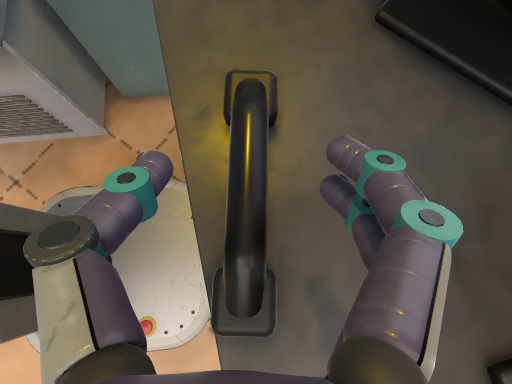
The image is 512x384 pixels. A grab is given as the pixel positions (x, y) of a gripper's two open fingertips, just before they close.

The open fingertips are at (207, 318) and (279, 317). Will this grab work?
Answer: No

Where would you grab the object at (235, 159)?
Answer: [[214, 189], [281, 191]]

